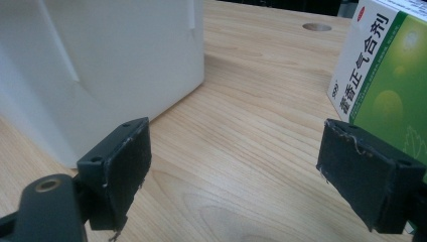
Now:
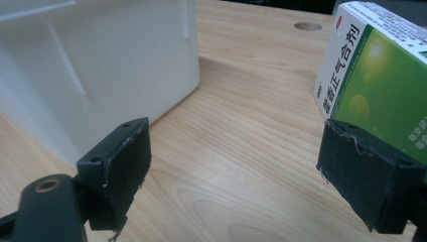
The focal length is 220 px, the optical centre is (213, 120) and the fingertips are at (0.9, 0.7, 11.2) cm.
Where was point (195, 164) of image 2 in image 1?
[202, 166]
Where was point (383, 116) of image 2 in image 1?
[422, 113]
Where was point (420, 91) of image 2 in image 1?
out of view
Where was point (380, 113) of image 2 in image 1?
[417, 110]
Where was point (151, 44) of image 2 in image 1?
[154, 33]
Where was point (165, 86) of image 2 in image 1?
[168, 80]
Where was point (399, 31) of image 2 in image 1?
out of view
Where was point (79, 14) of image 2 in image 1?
out of view
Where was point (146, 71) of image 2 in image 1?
[148, 61]
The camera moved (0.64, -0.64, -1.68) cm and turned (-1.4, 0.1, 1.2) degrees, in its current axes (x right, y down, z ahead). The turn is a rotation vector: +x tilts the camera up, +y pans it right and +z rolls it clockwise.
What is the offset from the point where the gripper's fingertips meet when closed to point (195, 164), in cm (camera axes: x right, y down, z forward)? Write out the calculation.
Match in image 1: (202, 166)
Lens distortion: small
With the camera's turn undone = (202, 166) rotated by (1.4, -0.1, -1.2) degrees = (203, 161)
Shift in x = 203 - 195 = 8 px, too small to triangulate
Depth ≈ 17.8 cm
Right of the camera = (x - centre x) * depth / focal length = (195 - 213) * 17.8 / 220 = -1.5 cm
Down from the camera = (y - centre y) * depth / focal length = (164 - 120) * 17.8 / 220 = 3.6 cm
Offset = (right, down, depth) - fingertips = (-1.5, 3.6, 17.8) - (0.9, 0.7, 11.2) = (-2.4, 2.9, 6.6) cm
Between the fingers? no
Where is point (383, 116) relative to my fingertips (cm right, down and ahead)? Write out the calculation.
Match in image 1: (422, 113)
Lens distortion: small
With the camera's turn undone = (422, 113) rotated by (1.4, -0.1, -1.2) degrees = (421, 103)
Shift in x = 421 - 383 = 38 px
Pixels from centre = 421 - 213 = 208 px
Depth = (focal length * move right - pixels from centre * move ahead) / shift = (220 * 0.64 - 208 * (-1.68)) / 38 = (140.8 - (-349.44)) / 38 = 490.24 / 38 = 12.9 cm
Right of the camera = (x - centre x) * depth / focal length = (383 - 213) * 12.9 / 220 = 10.0 cm
Down from the camera = (y - centre y) * depth / focal length = (116 - 120) * 12.9 / 220 = -0.2 cm
Offset = (right, down, depth) - fingertips = (10.0, -0.2, 12.9) - (0.9, 0.7, 11.2) = (9.1, -0.9, 1.7) cm
Between the fingers? no
